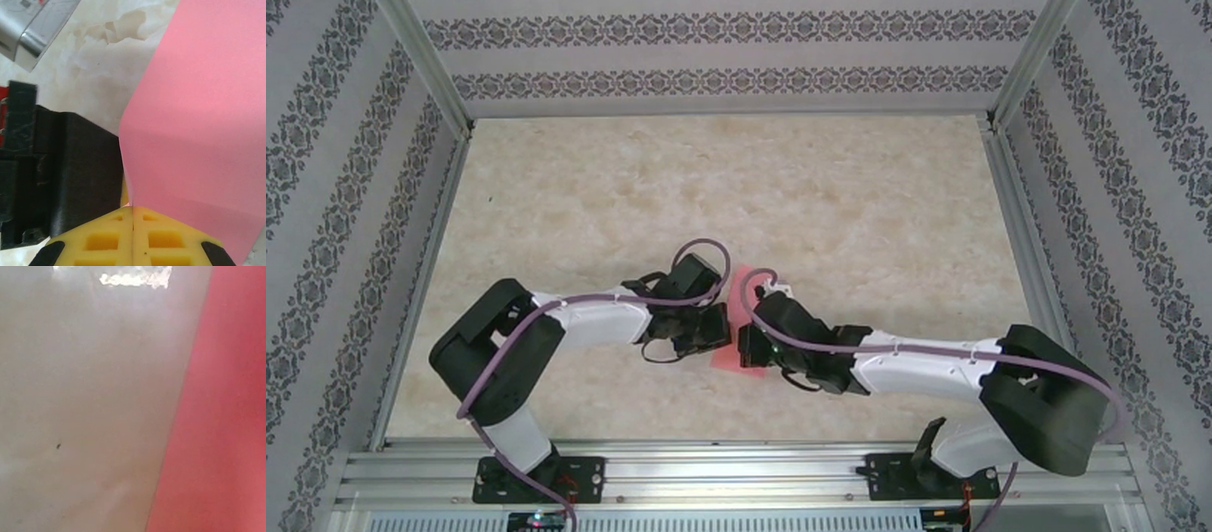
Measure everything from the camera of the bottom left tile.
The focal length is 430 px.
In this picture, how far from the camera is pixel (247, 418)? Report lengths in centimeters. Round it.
approx. 8 cm
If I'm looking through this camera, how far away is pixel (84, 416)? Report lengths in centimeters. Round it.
approx. 7 cm
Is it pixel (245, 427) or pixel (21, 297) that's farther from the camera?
pixel (245, 427)
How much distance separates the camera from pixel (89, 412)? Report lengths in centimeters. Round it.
approx. 7 cm
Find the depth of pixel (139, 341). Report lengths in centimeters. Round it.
approx. 7 cm
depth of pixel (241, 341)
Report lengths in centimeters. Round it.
approx. 8 cm
